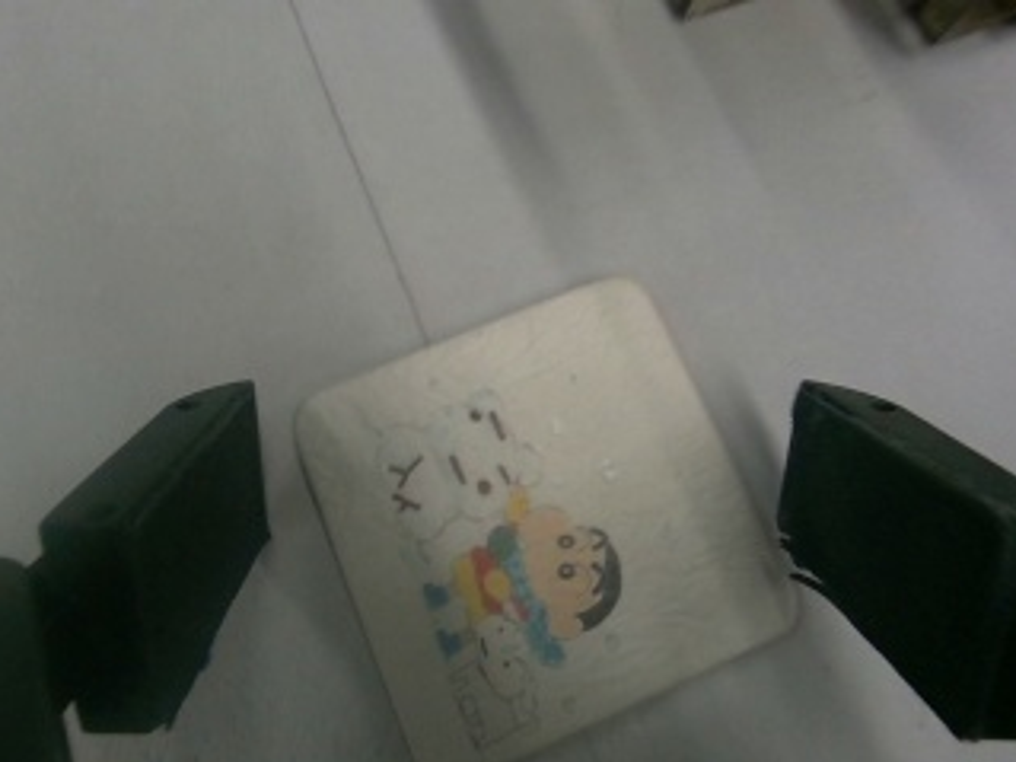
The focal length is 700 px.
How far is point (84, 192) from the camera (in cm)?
11.5
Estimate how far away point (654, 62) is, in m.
0.120
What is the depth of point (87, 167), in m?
0.116
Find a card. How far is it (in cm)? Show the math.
Pixel: (552, 540)
Endpoints: (469, 332), (619, 708)
Size in pixels = sqrt((619 - 469)^2 + (708 - 332)^2) = 405 px
Actual size: about 5.7 cm
Depth = focal length * actual size / size in pixels = 700 * 5.7 / 405 = 9.9 cm
